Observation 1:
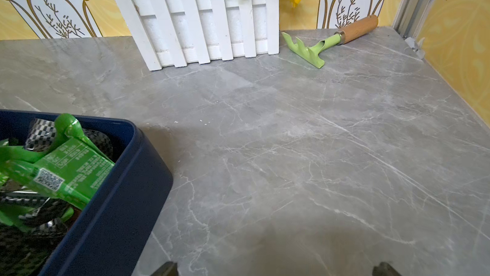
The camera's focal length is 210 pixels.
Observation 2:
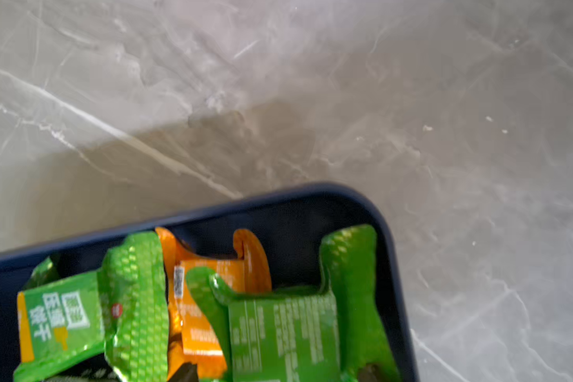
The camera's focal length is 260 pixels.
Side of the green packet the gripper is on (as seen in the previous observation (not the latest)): right
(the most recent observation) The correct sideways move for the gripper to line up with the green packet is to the left.
